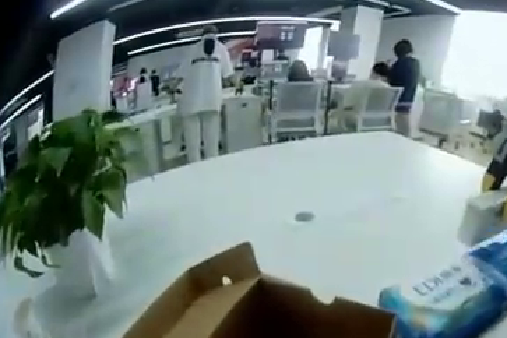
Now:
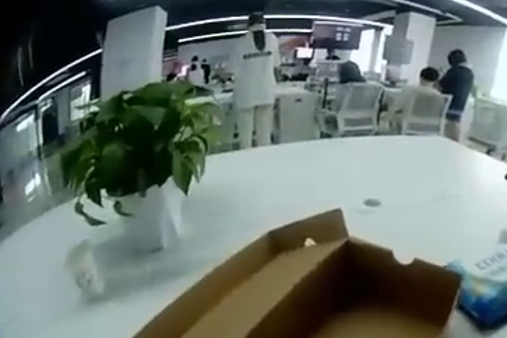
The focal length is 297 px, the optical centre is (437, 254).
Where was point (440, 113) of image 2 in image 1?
[390, 106]
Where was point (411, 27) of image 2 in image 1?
[358, 21]
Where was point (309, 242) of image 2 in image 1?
[226, 280]
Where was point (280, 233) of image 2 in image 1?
[198, 272]
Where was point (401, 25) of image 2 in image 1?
[348, 20]
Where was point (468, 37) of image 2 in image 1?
[416, 27]
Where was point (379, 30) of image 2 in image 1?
[326, 26]
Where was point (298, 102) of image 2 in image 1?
[244, 107]
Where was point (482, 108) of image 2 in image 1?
[432, 97]
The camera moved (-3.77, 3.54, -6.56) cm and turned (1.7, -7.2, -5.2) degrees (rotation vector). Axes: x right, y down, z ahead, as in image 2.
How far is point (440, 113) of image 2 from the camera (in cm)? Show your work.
In image 1: (390, 106)
Lens distortion: too large to triangulate
Depth ≈ 303.4 cm
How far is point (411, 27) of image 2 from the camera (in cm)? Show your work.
In image 1: (358, 21)
Lens distortion: too large to triangulate
Depth ≈ 482.6 cm
